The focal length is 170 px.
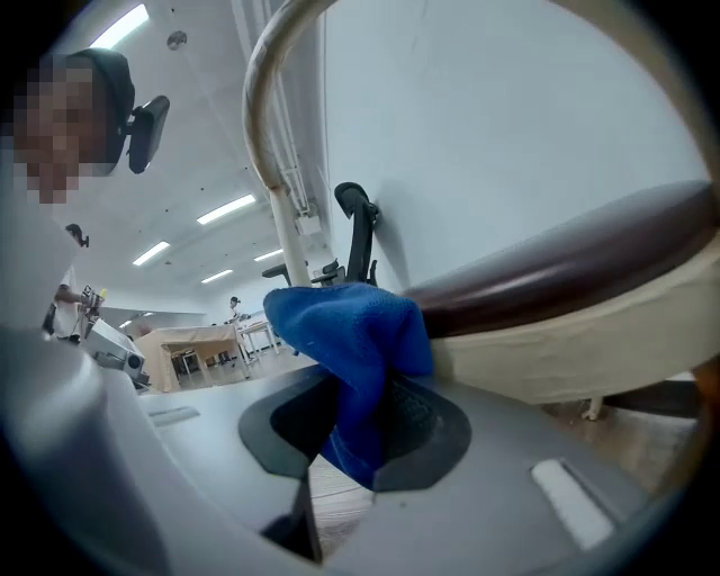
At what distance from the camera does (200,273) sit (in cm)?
500.3

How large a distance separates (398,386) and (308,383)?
0.04 metres

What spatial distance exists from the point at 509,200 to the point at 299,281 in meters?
0.48

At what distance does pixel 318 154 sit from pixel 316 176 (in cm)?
78.8

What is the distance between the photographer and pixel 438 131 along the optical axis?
1.286 ft

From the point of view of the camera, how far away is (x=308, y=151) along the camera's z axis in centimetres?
270.7

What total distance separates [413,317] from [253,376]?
9.222ft

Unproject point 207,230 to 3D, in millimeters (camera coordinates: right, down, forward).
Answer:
(-4045, -1395, 3590)

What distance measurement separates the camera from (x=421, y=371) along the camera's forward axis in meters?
0.09

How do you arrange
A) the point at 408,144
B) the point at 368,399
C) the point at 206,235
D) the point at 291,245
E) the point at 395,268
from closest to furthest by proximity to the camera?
the point at 368,399 < the point at 291,245 < the point at 408,144 < the point at 395,268 < the point at 206,235

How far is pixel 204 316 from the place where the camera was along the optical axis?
507.2 centimetres

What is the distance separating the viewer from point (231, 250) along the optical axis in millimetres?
4838

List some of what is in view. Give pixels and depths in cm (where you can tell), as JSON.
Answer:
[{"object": "cloth", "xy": [353, 349], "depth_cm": 8.1}, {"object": "seat", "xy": [586, 263]}]

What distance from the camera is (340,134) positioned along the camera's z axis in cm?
115.5

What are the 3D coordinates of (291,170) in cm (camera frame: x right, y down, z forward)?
(-107.9, -182.5, 239.2)

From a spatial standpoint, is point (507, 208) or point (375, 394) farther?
point (507, 208)

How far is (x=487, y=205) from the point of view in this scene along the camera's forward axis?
1.194 ft

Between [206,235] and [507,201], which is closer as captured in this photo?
[507,201]
